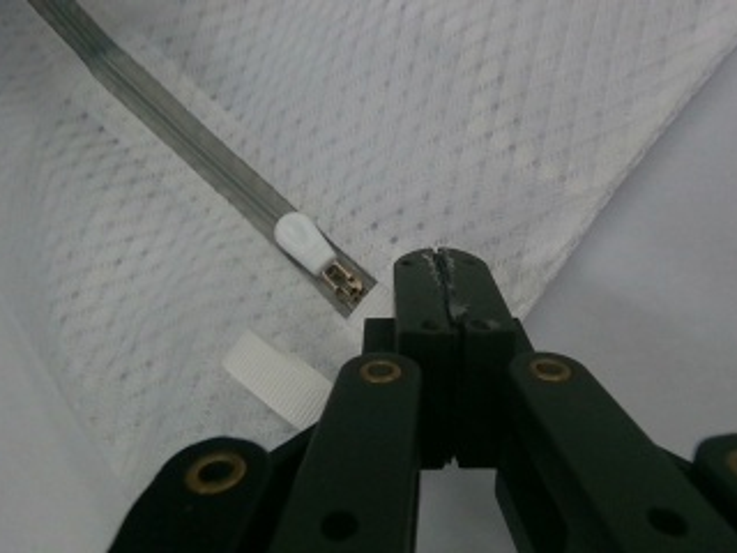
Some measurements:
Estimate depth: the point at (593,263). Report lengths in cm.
approximately 11.6 cm
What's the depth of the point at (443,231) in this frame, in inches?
approximately 5.1 in
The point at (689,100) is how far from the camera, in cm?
approximately 12.0 cm
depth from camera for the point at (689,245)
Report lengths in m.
approximately 0.110 m
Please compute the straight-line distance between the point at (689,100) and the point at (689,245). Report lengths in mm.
approximately 40 mm
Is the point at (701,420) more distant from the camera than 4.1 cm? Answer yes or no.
yes
